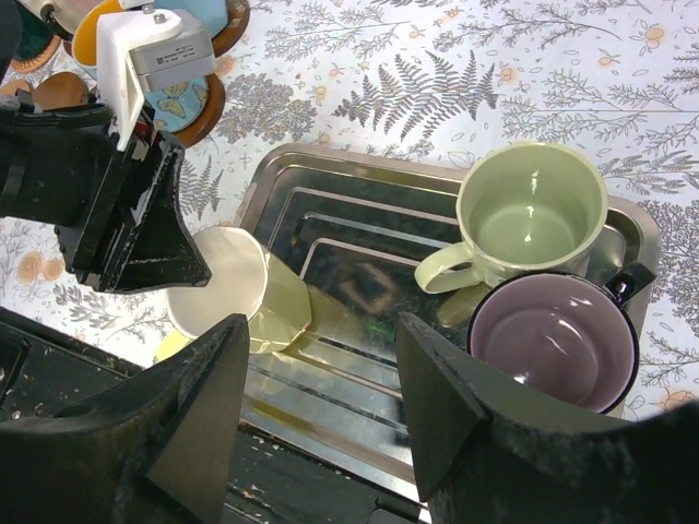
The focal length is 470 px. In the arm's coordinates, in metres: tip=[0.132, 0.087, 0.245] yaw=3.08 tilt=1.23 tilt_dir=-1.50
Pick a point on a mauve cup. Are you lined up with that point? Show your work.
Mauve cup: pixel (560, 338)
Spot straight below the gripper: (432, 387)
Error right in the image ≈ 0.093 m
Error up in the image ≈ 0.031 m
Image right, in the arm's axes = (cos(yaw), sin(yaw)) = (cos(3.08), sin(3.08)) = (-0.998, 0.062)
Image up, in the arm's axes = (-sin(yaw), cos(yaw)) = (-0.062, -0.998)
Move = error right × image right + error up × image up = 0.093 × (-0.998, 0.062) + 0.031 × (-0.062, -0.998) = (-0.095, -0.025) m
New position = tip + move = (0.132, 0.087) + (-0.095, -0.025) = (0.037, 0.062) m
Distance to move = √((-0.095)² + (-0.025)²) = 0.098 m
Lined up (within 0.02 m)? 0.098 ≥ 0.02, so no
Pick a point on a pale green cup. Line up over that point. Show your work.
Pale green cup: pixel (528, 213)
Spot straight below the gripper: (432, 387)
Error right in the image ≈ 0.085 m
Error up in the image ≈ 0.130 m
Image right, in the arm's axes = (cos(yaw), sin(yaw)) = (cos(3.08), sin(3.08)) = (-0.998, 0.062)
Image up, in the arm's axes = (-sin(yaw), cos(yaw)) = (-0.062, -0.998)
Move = error right × image right + error up × image up = 0.085 × (-0.998, 0.062) + 0.130 × (-0.062, -0.998) = (-0.093, -0.124) m
New position = tip + move = (0.132, 0.087) + (-0.093, -0.124) = (0.039, -0.037) m
Distance to move = √((-0.093)² + (-0.124)²) = 0.155 m
Lined up to begin with (within 0.02 m)? 0.155 ≥ 0.02, so no
